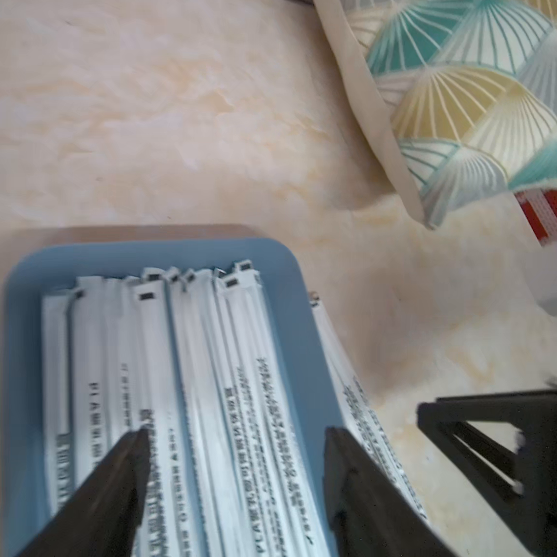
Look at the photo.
Which way is the patterned pillow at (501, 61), left or right of the gripper jaws?
Right.
Which way is the shallow slate-blue plastic storage box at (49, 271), left or right of the gripper jaws?
Left.
Along the line the hand is pointing, how far ahead of the fingertips does the patterned pillow lie? Don't use digits.
Two hundred fifty-three millimetres.
Does the robot need to move its hand up or down, as its camera sees things, to point at the patterned pillow?
Up.
How far in front of the end effector tip, along its axis, is the shallow slate-blue plastic storage box? Don't use digits.
One hundred six millimetres.
